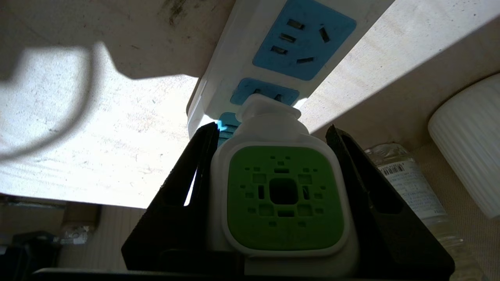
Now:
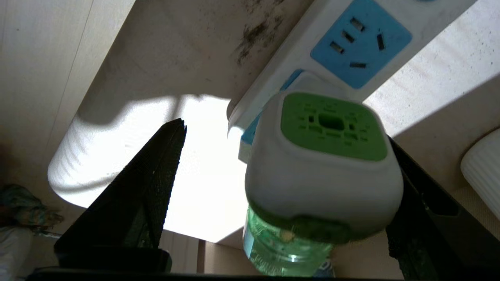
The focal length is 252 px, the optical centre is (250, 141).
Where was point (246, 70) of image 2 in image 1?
[182, 31]
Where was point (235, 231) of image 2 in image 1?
hidden
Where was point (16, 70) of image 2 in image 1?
out of view
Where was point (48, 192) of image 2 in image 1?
hidden
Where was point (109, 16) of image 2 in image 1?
out of view
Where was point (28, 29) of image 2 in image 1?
out of view
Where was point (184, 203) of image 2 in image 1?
[141, 181]
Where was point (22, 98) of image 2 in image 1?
out of view
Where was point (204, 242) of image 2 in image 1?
hidden
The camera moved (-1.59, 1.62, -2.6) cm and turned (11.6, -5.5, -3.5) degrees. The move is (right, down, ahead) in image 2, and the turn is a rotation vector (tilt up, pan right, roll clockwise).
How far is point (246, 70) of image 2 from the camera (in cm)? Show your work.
In image 1: (182, 31)
Lens distortion: small
Without the rotation = (182, 31) rotated by (-11.6, 5.5, 3.5) degrees = (216, 86)
Shift in x = 216 - 246 = -30 px
Pixels from centre = 216 - 250 = -34 px
Depth = (focal length · move right - pixels from centre · move ahead) / shift = (252 · (-1.59) - (-34) · (-2.6)) / (-30) = (-400.68 - 88.4) / (-30) = -489.08 / (-30) = 16.3 cm
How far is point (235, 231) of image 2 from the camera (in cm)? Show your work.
In image 1: hidden, so can't triangulate
Estimated depth ≈ 31.0 cm
